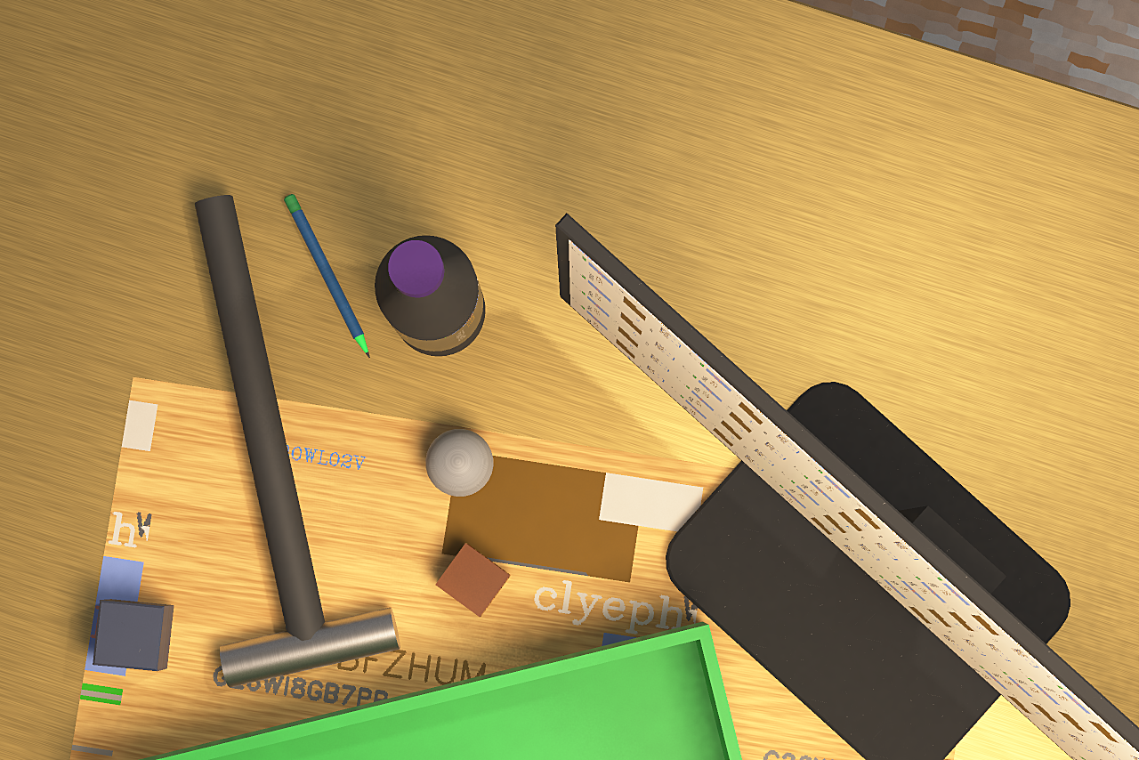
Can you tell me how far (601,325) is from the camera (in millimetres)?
1435

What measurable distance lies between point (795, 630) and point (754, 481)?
0.321 ft

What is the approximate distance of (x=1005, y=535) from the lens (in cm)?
157.4

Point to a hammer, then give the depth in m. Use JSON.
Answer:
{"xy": [274, 484], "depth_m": 1.562}

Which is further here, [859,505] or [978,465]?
[978,465]

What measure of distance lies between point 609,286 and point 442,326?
248mm

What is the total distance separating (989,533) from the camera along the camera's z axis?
1574 mm

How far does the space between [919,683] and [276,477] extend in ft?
1.395

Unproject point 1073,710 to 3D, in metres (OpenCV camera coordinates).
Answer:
(0.249, 0.163, 1.230)

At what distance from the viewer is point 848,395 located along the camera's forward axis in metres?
1.581

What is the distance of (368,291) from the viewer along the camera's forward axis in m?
1.597

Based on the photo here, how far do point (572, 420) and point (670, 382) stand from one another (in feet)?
0.636

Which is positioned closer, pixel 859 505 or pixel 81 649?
pixel 859 505

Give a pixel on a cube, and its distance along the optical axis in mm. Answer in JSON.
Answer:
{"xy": [133, 634], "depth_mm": 1541}

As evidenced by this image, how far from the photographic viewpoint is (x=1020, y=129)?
160.4 cm

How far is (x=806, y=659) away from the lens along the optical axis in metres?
1.569

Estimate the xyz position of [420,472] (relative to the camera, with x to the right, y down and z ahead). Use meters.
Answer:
(-0.095, 0.059, 1.588)

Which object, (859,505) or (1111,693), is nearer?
(859,505)

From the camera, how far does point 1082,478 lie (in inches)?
62.48
